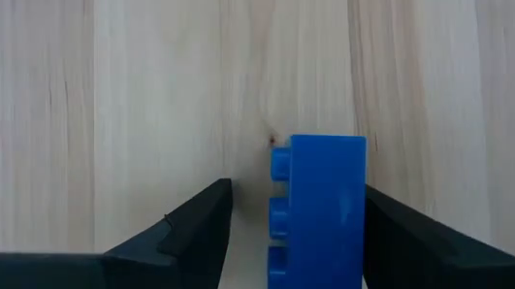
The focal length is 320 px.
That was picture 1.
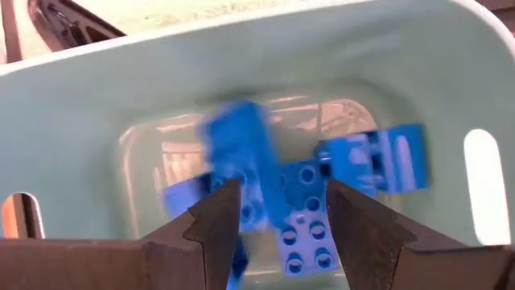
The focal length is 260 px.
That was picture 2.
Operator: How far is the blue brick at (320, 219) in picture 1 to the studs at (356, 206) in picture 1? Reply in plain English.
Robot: The real-world distance between the blue brick at (320, 219) in picture 1 and the studs at (356, 206) in picture 1 is approximately 10 mm.
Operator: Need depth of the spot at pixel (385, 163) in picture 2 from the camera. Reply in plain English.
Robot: The picture puts the spot at pixel (385, 163) in picture 2 at a depth of 126 mm.
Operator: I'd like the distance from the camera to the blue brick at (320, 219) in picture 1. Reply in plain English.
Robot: Relative to the camera, the blue brick at (320, 219) in picture 1 sits at a depth of 82 mm.
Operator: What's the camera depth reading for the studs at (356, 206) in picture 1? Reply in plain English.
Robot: The distance from the camera to the studs at (356, 206) in picture 1 is 82 mm.
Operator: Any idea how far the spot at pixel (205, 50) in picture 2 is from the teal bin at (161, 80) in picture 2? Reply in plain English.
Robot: The 3D distance between the spot at pixel (205, 50) in picture 2 and the teal bin at (161, 80) in picture 2 comes to 34 mm.
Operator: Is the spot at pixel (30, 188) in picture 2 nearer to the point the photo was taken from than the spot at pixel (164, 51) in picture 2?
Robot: No
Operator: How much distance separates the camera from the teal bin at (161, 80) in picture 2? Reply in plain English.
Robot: The distance between the camera and the teal bin at (161, 80) in picture 2 comes out to 120 mm.
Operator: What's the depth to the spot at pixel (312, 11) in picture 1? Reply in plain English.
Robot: The camera sees the spot at pixel (312, 11) in picture 1 at a depth of 113 mm.
